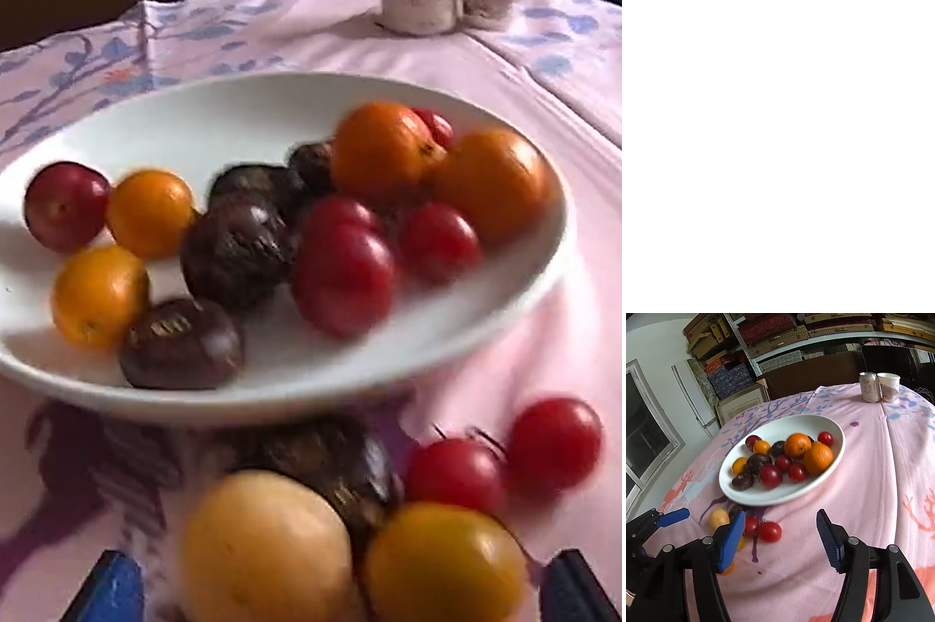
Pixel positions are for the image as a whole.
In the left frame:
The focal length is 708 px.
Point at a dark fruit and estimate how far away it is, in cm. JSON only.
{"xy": [340, 475], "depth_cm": 18.8}
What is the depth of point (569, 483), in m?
0.193
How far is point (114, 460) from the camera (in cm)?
22.2
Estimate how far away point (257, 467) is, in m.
0.196
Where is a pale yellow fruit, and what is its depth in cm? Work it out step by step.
Location: (265, 564)
Edges: (176, 574), (351, 557)
Size in pixels = sqrt((351 - 176)**2 + (574 - 557)**2) = 176 px
Physical size ~ 4.1 cm
Distance = focal length * physical size / size in pixels = 708 * 4.1 / 176 = 16.5 cm
